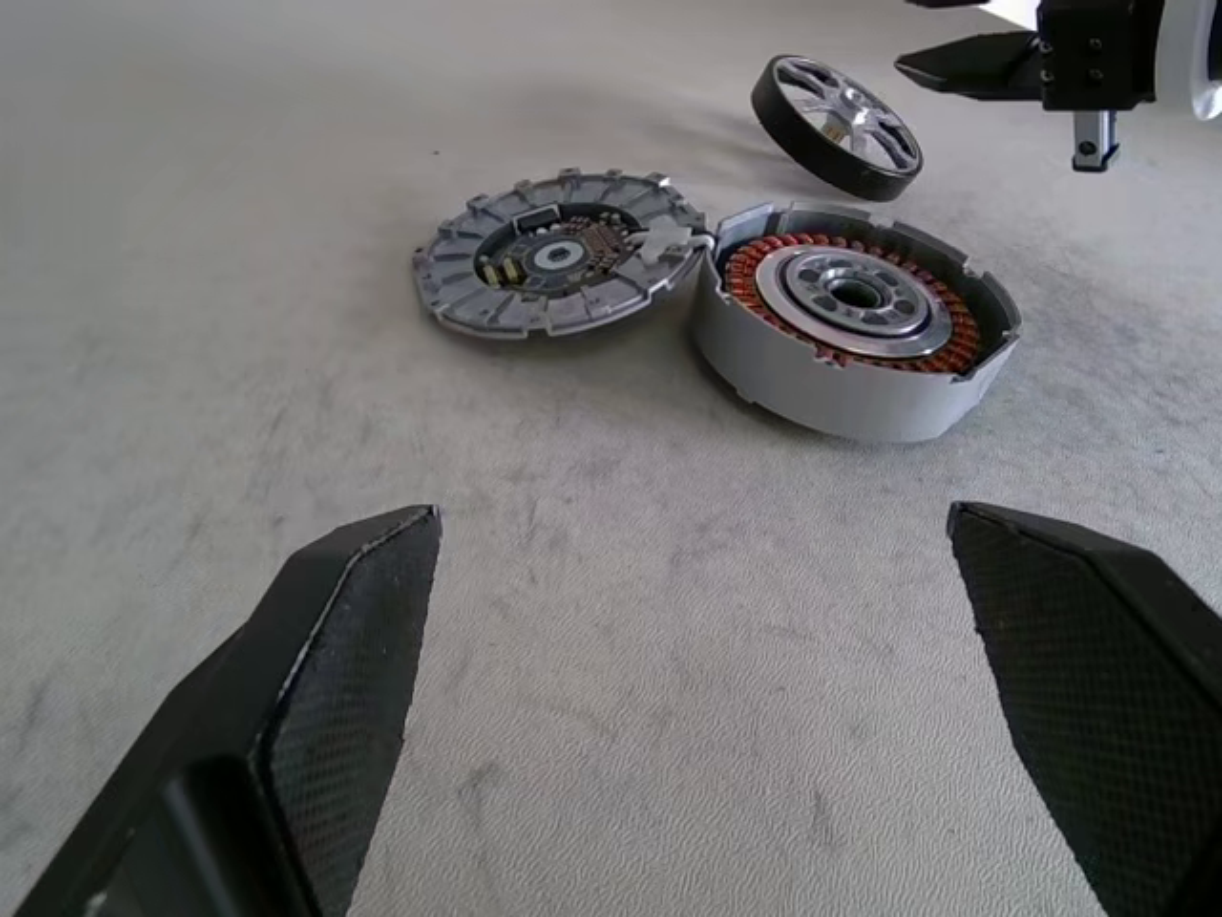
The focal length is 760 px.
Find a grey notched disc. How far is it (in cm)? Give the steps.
Position in the image: (569, 253)
Endpoints: (419, 292), (700, 216)
Span in the image = √((700 - 419)² + (292 - 216)²) = 291 px
True span ≈ 9.0 cm
Depth = focal length × true span / span in the image = 760 × 9.0 / 291 = 23.5 cm
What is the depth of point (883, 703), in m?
0.150
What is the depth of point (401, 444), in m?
0.186
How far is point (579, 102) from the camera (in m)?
0.373
